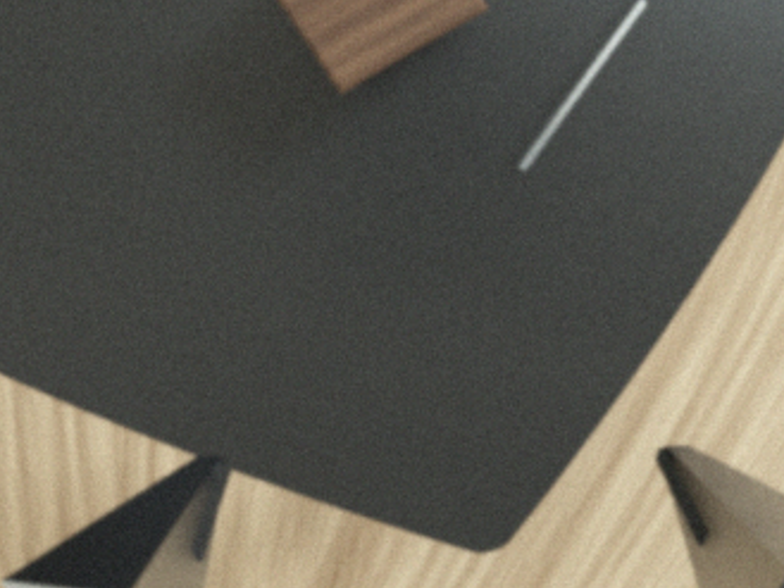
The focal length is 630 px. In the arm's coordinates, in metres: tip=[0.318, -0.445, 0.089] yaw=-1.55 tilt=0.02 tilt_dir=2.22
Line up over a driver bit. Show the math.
Driver bit: at (582, 84)
Going straight down, the gripper lands at: (432, 285)
Error right in the picture ≈ 0.052 m
Error up in the picture ≈ 0.079 m
Picture right, in the arm's axes = (cos(yaw), sin(yaw)) = (cos(-1.55), sin(-1.55)) = (0.021, -1.000)
Picture up, in the arm's axes = (-sin(yaw), cos(yaw)) = (1.000, 0.021)
Move = error right · picture right + error up · picture up = 0.052 · (0.021, -1.000) + 0.079 · (1.000, 0.021) = (0.080, -0.050) m
Target = tip + move = (0.318, -0.445) + (0.080, -0.050) = (0.398, -0.495) m
Length of the move = √(0.080² + (-0.050)²) = 0.094 m
Lined up before the move (within 0.02 m)? 0.094 ≥ 0.02, so no
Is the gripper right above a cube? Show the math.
Cube: at (368, 3)
Going straight down, the gripper lands at: (432, 285)
Error right in the picture ≈ -0.019 m
Error up in the picture ≈ 0.102 m
Picture right, in the arm's axes = (cos(yaw), sin(yaw)) = (cos(-1.55), sin(-1.55)) = (0.021, -1.000)
Picture up, in the arm's axes = (-sin(yaw), cos(yaw)) = (1.000, 0.021)
Move = error right · picture right + error up · picture up = -0.019 · (0.021, -1.000) + 0.102 · (1.000, 0.021) = (0.102, 0.021) m
Target = tip + move = (0.318, -0.445) + (0.102, 0.021) = (0.420, -0.424) m
Length of the move = √(0.102² + 0.021²) = 0.104 m
Lined up (within 0.02 m)? 0.104 ≥ 0.02, so no
